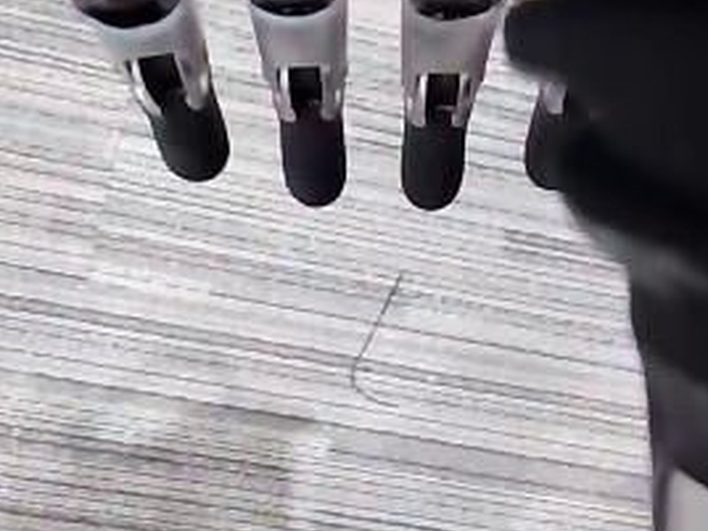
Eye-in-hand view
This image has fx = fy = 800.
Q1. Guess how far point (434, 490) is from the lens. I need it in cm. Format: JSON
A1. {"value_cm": 55.6}

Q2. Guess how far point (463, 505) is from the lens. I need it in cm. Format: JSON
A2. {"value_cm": 55.3}

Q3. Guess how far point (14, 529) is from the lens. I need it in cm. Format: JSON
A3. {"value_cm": 52.6}

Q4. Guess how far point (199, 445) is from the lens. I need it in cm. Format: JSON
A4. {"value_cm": 55.5}

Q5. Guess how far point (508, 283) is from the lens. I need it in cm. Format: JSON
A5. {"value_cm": 61.6}

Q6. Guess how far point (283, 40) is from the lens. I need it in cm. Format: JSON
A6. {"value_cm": 16.8}

